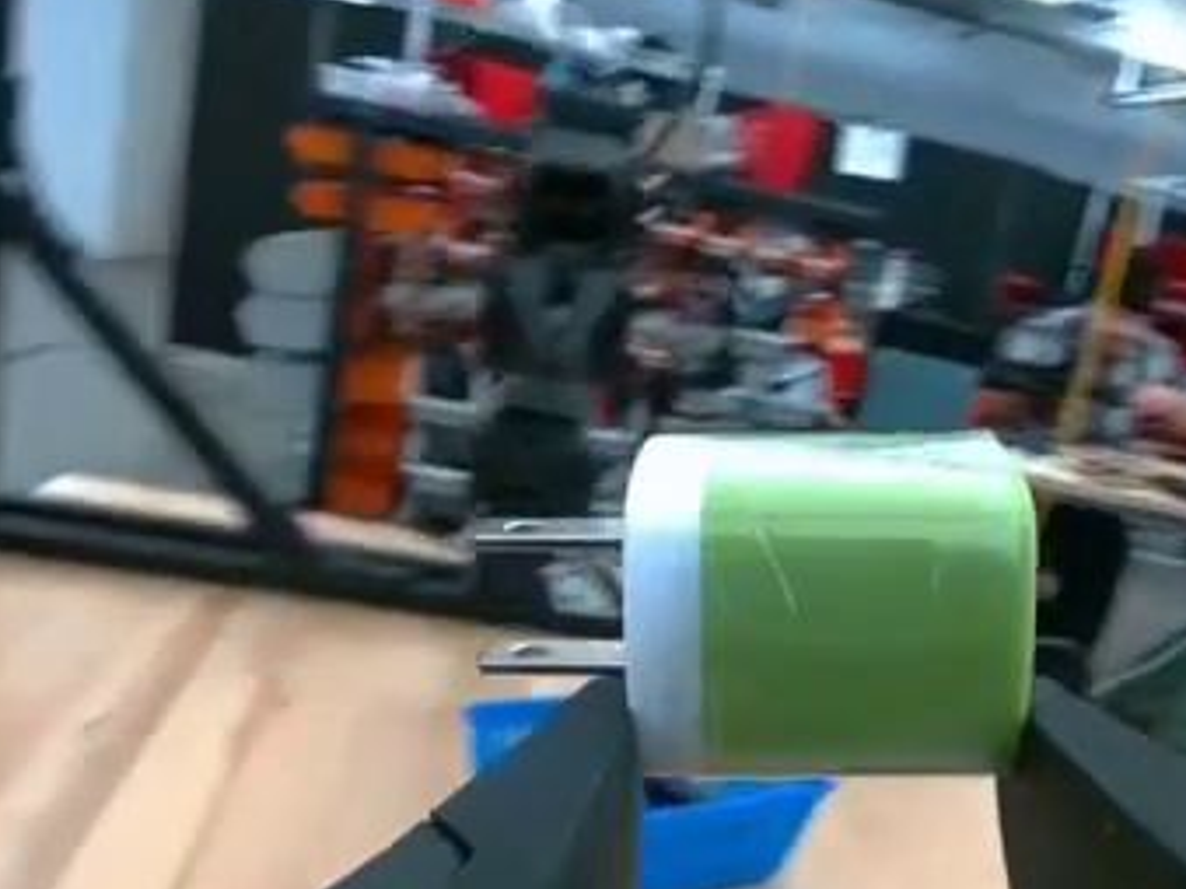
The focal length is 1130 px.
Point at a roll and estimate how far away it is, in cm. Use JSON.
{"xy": [827, 554], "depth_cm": 9.5}
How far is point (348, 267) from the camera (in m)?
2.536
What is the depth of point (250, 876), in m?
0.473
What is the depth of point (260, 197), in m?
3.437
